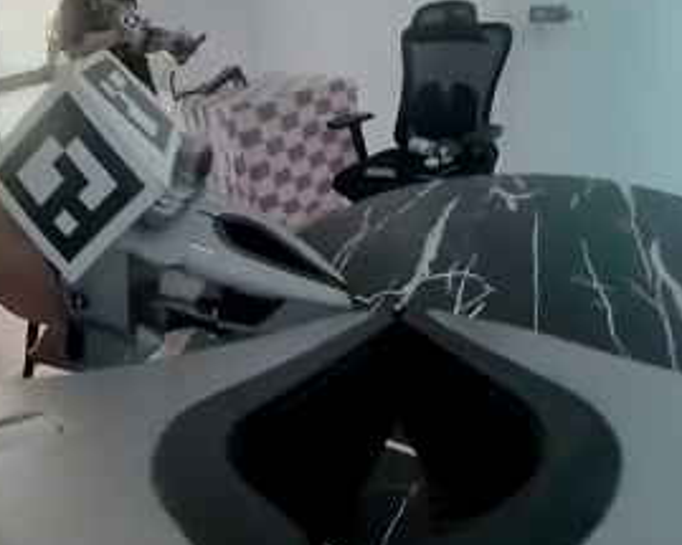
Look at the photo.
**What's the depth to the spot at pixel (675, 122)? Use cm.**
Approx. 113.8cm.

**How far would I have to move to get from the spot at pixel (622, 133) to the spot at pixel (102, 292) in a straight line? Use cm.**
Approx. 182.4cm.

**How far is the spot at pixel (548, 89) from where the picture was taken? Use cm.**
Approx. 141.7cm.

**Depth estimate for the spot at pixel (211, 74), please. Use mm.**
Approx. 2608mm.

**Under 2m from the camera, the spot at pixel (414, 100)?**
Yes.

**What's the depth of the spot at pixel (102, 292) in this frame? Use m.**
Approx. 0.182m.

